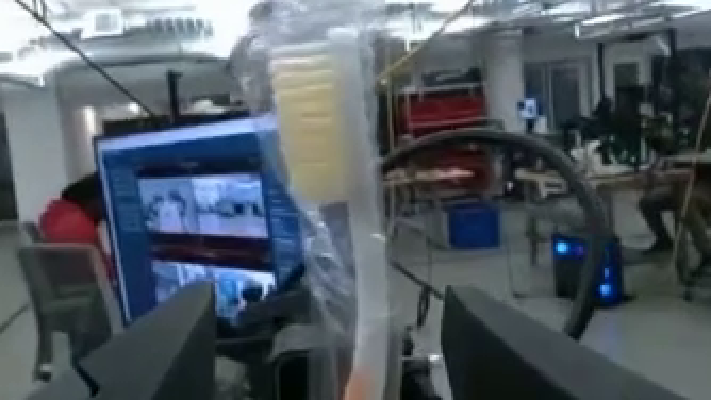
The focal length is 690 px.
The estimated depth of the surface at (x=18, y=184) from the camera is 4.64 m.
The camera depth at the surface at (x=616, y=345) is 4.25 m.
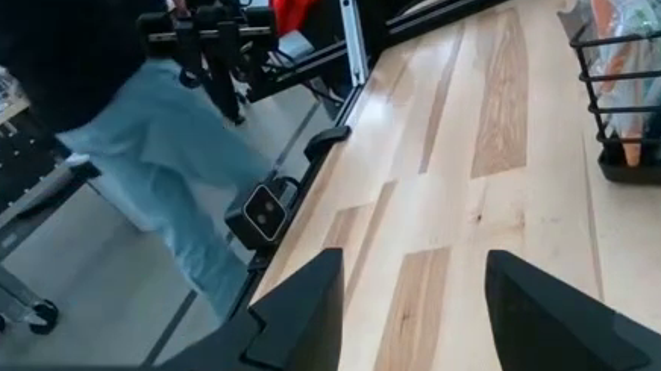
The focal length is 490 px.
The estimated depth of the surface at (x=347, y=347) from the camera is 0.31 m.
The camera depth at the surface at (x=452, y=226) is 0.35 m.
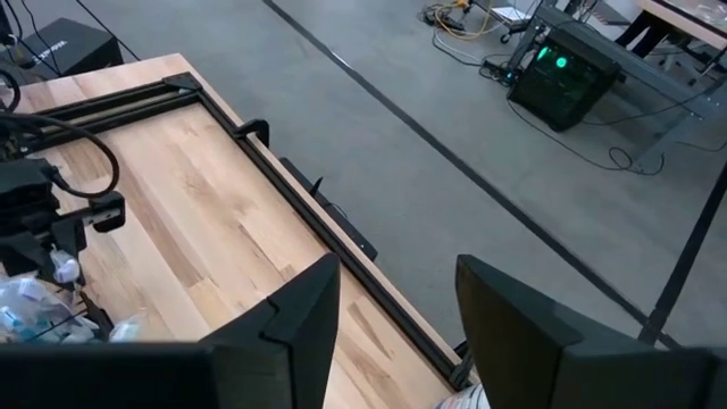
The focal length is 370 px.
The estimated depth of the surface at (x=240, y=206) from the camera is 0.67 m.
The camera depth at the surface at (x=243, y=206) is 0.67 m.
